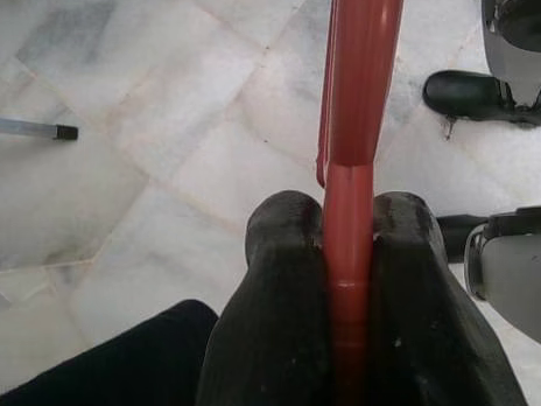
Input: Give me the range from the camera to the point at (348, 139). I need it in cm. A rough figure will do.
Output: 7 cm
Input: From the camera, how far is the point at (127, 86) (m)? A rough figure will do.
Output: 0.77 m
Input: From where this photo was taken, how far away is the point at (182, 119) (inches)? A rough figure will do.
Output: 29 in
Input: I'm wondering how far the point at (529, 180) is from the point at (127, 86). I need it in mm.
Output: 629 mm
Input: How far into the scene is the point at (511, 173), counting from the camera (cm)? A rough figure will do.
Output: 65 cm
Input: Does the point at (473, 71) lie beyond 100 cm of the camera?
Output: No
